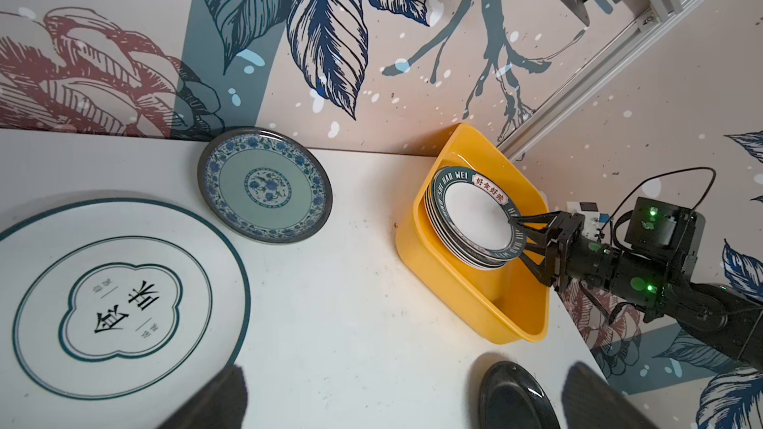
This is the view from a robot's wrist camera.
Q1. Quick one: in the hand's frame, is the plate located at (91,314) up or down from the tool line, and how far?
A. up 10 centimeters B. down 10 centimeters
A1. B

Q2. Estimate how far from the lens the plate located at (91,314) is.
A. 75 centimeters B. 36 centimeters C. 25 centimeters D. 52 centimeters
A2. C

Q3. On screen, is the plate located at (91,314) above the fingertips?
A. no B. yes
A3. B

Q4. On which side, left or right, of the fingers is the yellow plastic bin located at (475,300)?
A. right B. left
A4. A

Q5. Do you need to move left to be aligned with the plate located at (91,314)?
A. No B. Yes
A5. B

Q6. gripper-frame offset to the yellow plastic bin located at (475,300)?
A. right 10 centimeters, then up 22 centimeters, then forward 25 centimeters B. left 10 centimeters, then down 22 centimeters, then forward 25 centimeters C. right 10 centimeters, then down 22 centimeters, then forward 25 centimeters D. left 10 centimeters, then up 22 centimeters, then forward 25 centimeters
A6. C

